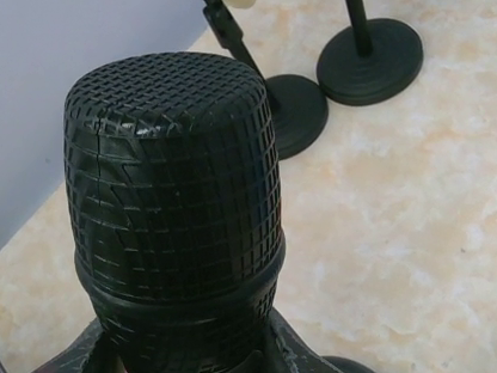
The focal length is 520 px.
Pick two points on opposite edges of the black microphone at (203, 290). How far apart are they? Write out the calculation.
True size ≈ 3.9 cm
Opposite edges: (91, 299), (275, 285)
Apparent size = √((275 - 91)² + (299 - 285)²) = 185 px
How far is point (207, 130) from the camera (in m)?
0.088
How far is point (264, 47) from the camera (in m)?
0.650
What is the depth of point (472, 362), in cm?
40.0
